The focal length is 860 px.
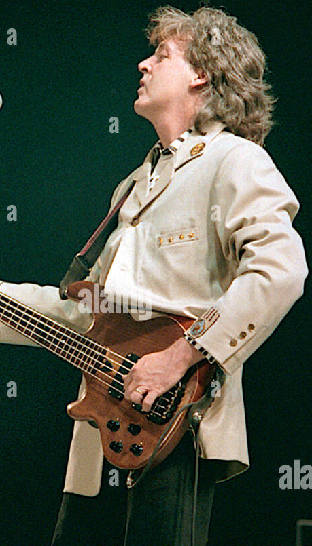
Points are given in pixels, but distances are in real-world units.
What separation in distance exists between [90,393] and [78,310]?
0.36 m

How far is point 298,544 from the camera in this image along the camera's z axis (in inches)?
111

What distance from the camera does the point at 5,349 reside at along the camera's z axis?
9.88ft

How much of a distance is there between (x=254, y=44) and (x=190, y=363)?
3.73 ft

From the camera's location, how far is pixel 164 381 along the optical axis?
7.26 feet

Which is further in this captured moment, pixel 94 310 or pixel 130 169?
pixel 130 169

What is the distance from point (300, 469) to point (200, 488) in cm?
60

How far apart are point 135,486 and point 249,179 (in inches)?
35.7

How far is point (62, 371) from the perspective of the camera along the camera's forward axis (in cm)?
301

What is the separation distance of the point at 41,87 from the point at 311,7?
95 cm

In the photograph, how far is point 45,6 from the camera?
3.04 m

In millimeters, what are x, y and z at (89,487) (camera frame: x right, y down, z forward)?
(-192, 620, 2442)

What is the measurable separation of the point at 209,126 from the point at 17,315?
815 mm

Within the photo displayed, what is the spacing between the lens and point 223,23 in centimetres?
276

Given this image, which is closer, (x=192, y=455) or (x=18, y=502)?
(x=192, y=455)

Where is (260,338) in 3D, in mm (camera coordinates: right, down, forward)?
(275, 173, 2285)

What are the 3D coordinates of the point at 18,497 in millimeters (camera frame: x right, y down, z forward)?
(-475, 776, 2906)

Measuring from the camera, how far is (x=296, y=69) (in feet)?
9.72

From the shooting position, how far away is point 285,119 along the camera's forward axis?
2.97m

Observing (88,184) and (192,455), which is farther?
(88,184)

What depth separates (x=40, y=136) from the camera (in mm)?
3029
